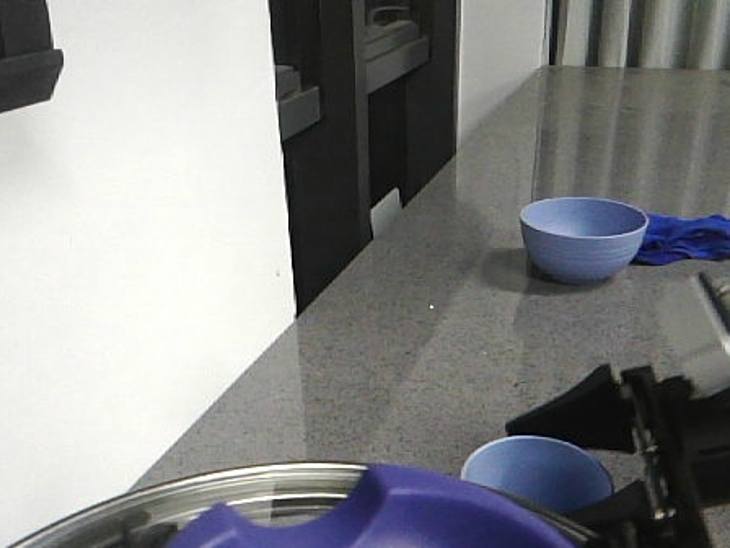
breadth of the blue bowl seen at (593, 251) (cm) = 12.9
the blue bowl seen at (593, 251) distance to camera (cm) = 89.0
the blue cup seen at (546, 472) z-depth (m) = 0.488
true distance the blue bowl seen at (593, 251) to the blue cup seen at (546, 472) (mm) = 463
